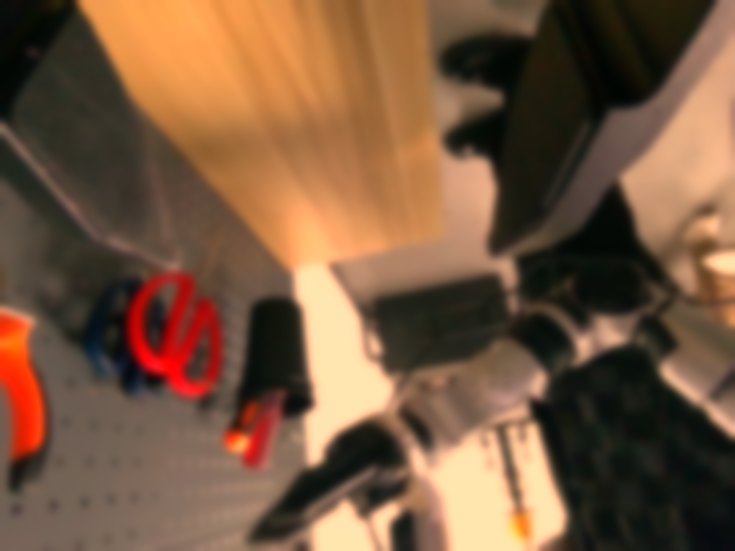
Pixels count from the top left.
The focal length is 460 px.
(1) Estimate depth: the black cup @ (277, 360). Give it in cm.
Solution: 46.1
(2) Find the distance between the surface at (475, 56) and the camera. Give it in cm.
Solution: 115.1
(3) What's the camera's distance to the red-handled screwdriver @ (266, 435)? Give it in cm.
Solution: 44.0
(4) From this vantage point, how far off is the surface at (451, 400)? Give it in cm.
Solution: 39.1
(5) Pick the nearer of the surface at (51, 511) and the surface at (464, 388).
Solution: surface at (51, 511)
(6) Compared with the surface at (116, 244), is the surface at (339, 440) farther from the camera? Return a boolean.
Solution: True
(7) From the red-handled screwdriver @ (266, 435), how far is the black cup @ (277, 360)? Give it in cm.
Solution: 7.2
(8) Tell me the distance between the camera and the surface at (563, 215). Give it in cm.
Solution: 7.5
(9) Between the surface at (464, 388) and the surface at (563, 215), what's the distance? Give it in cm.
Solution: 34.1
